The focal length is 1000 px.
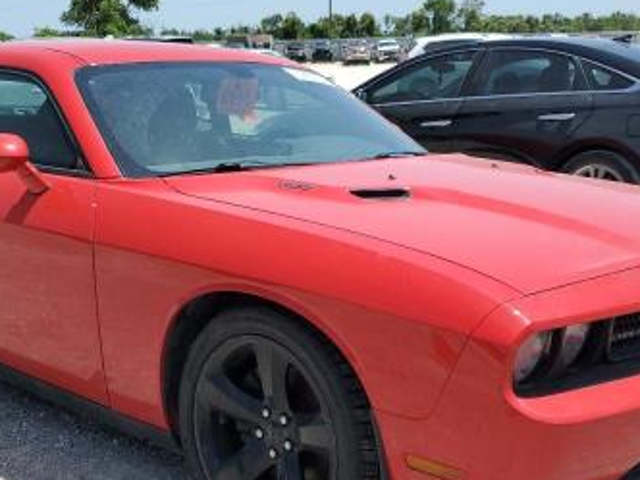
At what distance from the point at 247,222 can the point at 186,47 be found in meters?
1.58

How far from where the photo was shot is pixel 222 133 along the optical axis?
140 inches

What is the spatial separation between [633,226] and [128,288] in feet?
4.91

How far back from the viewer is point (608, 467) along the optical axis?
239 centimetres

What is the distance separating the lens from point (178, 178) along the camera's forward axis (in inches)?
126

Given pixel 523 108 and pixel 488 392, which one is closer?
pixel 488 392

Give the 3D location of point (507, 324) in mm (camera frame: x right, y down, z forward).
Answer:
(418, 189, 2219)

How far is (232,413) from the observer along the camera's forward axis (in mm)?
2826

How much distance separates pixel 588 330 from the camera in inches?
96.4

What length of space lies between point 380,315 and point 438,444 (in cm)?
34

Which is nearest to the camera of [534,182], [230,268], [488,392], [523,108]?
[488,392]

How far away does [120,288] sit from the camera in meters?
3.06

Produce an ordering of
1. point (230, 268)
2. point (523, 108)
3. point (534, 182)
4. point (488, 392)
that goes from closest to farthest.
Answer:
1. point (488, 392)
2. point (230, 268)
3. point (534, 182)
4. point (523, 108)

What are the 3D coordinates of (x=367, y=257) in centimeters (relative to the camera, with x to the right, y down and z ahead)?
(12, 4, 250)

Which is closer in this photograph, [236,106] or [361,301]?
[361,301]

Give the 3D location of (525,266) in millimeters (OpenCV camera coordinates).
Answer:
(497, 66, 2427)

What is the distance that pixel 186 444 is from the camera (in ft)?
9.80

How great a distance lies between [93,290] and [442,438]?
1327mm

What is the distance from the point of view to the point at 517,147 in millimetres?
6961

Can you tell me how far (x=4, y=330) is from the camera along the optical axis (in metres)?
3.58

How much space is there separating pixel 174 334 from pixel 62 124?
3.15 ft

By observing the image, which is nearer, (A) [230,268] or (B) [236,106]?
(A) [230,268]

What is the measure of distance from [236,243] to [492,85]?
4834 millimetres
